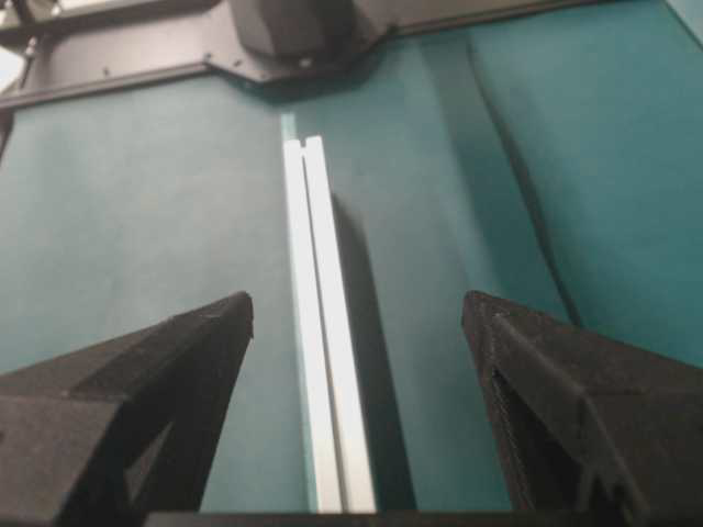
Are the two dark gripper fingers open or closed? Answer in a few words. Open, spread apart
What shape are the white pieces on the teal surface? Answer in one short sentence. They are long, thin, straight strips.
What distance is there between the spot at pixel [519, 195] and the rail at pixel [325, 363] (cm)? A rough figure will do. 22 cm
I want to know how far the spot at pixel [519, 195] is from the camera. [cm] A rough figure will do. 56 cm
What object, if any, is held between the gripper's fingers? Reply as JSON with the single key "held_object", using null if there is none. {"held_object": null}
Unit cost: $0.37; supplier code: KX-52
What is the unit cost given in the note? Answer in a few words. $0.37
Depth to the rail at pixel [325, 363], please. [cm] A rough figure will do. 44 cm
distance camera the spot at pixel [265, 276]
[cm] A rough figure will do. 54 cm
